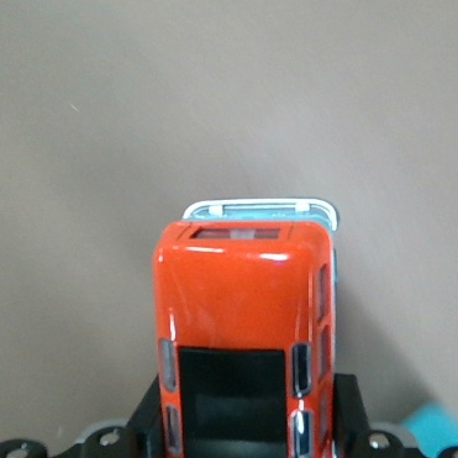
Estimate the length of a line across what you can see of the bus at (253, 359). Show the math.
Actual size ≈ 4.8 cm
Edges: (158, 359), (333, 359)
Size in pixels = 333 - 158 = 175 px
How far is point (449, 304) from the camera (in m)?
0.305
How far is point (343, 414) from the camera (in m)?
0.129
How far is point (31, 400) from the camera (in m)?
0.313
